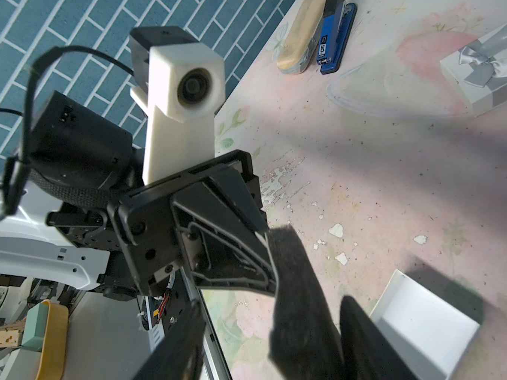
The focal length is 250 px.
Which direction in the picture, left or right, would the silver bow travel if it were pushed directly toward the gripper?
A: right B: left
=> B
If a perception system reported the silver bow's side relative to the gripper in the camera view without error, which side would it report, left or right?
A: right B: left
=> A
